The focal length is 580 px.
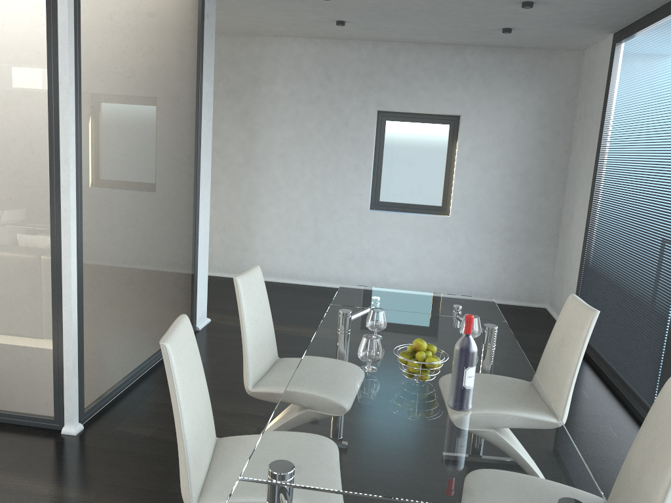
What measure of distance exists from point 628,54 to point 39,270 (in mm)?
4533

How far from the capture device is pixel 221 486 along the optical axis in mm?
1886

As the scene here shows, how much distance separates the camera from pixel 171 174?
13.3ft

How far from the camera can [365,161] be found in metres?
6.36

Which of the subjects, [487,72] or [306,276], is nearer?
[487,72]

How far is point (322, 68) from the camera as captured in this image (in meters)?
6.25

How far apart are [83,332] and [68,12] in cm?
160

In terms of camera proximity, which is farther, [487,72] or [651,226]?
[487,72]

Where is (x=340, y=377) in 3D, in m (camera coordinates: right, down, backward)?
(0.02, 0.47, -2.17)

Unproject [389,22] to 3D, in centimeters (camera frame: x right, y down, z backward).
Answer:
(48, -205, -519)

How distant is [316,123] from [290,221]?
44.1 inches

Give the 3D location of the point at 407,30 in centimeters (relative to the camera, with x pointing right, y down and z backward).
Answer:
(68, -208, -548)

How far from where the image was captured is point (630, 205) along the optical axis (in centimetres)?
432

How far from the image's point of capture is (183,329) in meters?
1.96

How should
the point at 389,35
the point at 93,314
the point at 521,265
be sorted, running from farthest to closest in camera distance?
the point at 521,265 > the point at 389,35 > the point at 93,314

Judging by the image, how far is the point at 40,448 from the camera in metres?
2.90

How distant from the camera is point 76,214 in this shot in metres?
2.92

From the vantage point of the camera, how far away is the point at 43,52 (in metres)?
2.76

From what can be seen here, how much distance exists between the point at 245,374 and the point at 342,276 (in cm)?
397

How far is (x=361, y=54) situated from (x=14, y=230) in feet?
13.9

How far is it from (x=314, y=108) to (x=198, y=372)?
478 centimetres

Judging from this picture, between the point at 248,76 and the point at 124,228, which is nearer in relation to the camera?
the point at 124,228

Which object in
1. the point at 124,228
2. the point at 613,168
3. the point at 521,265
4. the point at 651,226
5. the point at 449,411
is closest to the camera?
the point at 449,411
